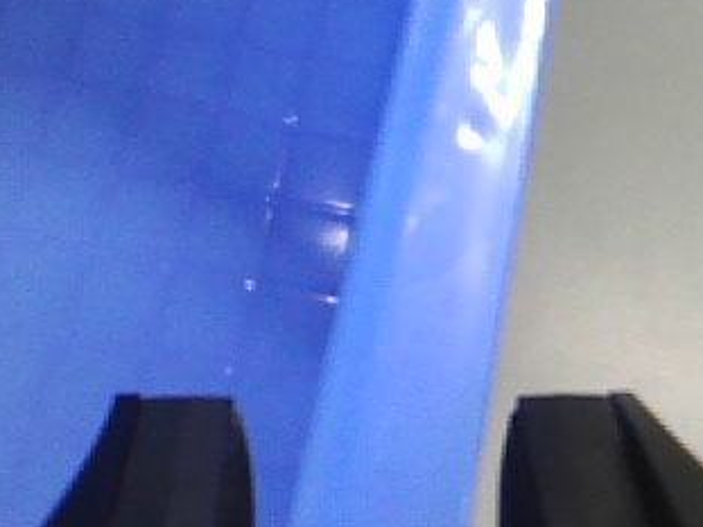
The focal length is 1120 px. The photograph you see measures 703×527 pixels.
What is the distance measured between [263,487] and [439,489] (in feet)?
0.491

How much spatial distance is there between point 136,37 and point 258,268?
7.3cm

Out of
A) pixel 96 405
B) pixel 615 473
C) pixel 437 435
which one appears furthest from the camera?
pixel 96 405

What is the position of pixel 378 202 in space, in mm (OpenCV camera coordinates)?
(4, -9, 164)

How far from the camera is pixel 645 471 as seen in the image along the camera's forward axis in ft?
0.326

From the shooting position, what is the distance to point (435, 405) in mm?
140

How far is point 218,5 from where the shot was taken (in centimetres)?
30.8

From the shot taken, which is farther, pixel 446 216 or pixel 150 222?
pixel 150 222

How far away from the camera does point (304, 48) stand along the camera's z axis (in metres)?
0.309

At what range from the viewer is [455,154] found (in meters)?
0.156

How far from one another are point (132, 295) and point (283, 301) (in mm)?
38

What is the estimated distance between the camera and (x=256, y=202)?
293 mm

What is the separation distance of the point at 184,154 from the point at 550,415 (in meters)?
0.201

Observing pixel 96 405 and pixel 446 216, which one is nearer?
pixel 446 216

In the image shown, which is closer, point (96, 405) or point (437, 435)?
point (437, 435)

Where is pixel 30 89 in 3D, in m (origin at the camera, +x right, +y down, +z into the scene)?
(-0.085, -0.046, 0.293)

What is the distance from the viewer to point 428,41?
16.8 cm

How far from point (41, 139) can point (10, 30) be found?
0.102ft

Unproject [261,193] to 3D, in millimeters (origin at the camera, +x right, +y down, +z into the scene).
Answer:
(-24, -19, 295)

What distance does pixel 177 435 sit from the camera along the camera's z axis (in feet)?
0.344

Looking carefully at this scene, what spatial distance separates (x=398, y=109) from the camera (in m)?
0.170

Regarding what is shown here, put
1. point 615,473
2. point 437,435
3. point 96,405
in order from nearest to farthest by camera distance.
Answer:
point 615,473, point 437,435, point 96,405

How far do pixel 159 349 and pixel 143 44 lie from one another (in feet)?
0.283
